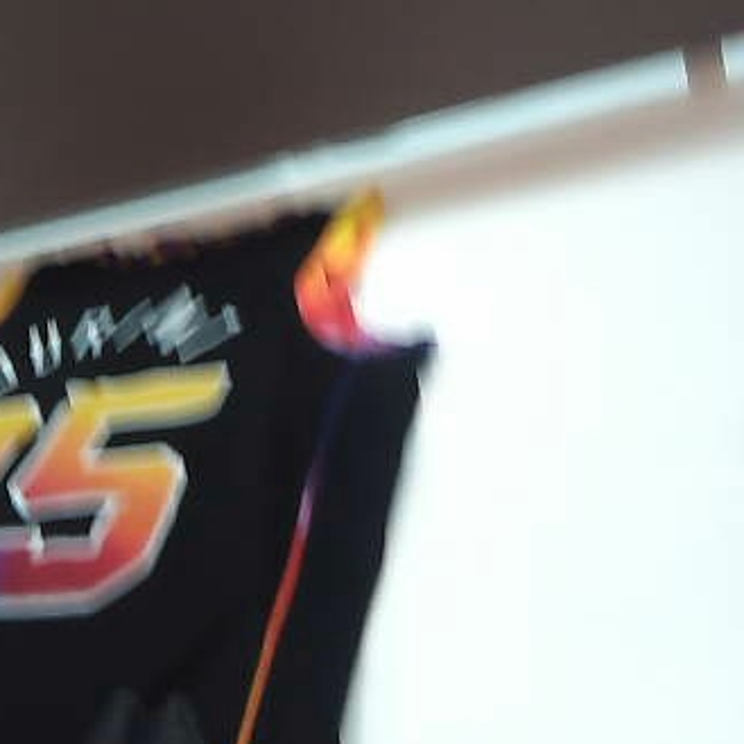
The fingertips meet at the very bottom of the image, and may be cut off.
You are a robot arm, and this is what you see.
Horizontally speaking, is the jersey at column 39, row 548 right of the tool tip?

nope

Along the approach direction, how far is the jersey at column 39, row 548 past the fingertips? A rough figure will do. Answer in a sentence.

Along the gripper's pointing direction, the jersey at column 39, row 548 lies ahead of the fingertips by 293 mm.

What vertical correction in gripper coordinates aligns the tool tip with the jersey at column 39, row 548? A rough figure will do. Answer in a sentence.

The gripper's vertical error to the jersey at column 39, row 548, expressed in its own frame, is 252 mm down.

